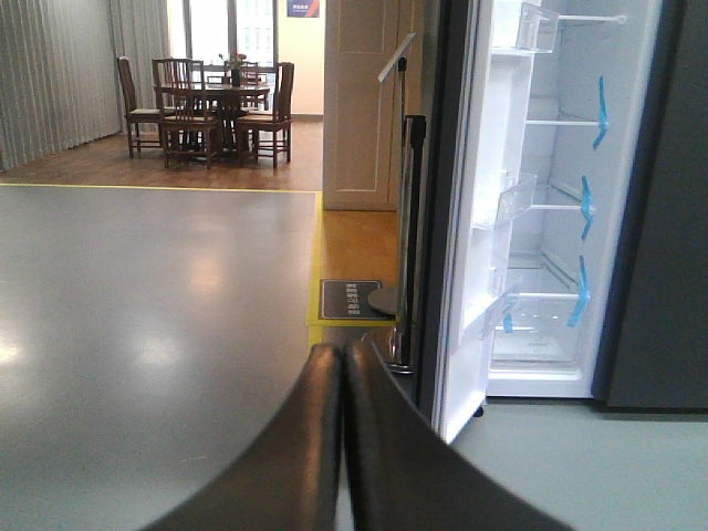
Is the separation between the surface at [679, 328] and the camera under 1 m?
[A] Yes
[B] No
[B]
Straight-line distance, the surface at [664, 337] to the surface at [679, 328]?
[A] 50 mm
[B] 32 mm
[A]
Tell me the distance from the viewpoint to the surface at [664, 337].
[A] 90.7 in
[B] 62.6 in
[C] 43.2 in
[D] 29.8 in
[B]
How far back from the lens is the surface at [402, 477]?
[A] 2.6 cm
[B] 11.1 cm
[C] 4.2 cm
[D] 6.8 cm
[D]
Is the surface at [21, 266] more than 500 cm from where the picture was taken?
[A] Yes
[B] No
[B]
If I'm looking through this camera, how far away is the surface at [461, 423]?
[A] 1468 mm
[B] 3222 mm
[A]
